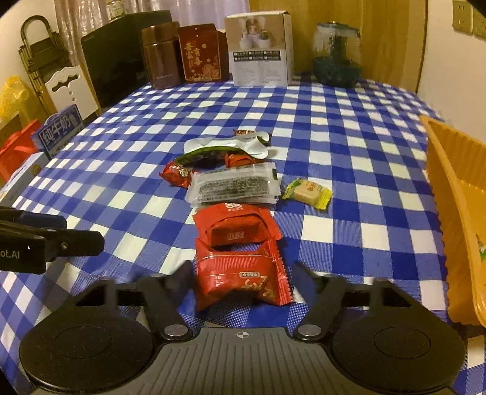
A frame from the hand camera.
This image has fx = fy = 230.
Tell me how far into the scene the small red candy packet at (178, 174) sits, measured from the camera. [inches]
9.7
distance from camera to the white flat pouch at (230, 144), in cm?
25.8
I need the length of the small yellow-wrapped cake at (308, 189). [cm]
4.7
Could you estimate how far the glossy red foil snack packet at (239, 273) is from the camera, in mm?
140
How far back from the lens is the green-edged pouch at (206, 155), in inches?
10.4
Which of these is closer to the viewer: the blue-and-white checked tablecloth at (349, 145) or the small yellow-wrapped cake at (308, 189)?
small yellow-wrapped cake
